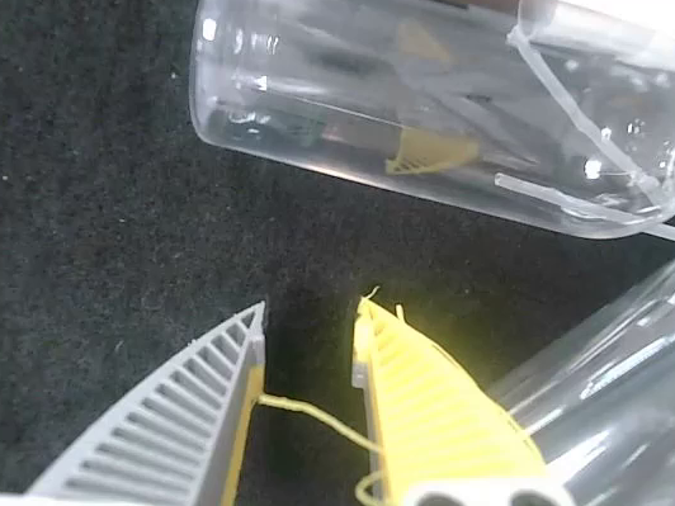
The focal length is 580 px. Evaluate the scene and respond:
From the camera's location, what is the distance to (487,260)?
0.136 metres

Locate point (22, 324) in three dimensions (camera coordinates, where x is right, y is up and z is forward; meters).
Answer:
(-0.070, -0.016, 0.128)

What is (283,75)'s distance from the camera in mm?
119

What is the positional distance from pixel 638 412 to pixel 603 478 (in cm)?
1.7

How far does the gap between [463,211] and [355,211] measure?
0.083ft

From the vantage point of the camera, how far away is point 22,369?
12.8 centimetres

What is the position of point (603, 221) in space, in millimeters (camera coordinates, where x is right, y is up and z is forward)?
(58, 7, 126)

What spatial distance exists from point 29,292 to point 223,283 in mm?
43

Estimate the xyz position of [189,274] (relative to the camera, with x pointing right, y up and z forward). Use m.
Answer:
(-0.034, -0.005, 0.131)

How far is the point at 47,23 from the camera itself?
0.129 meters

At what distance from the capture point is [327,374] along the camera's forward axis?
0.435ft

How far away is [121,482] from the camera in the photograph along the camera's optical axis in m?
0.075

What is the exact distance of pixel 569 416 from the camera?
134 mm

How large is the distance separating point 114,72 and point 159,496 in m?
0.095

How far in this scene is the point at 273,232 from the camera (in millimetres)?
133

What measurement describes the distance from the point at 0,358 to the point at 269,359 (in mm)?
59

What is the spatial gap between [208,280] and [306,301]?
23mm

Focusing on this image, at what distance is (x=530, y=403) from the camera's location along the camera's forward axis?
0.134m
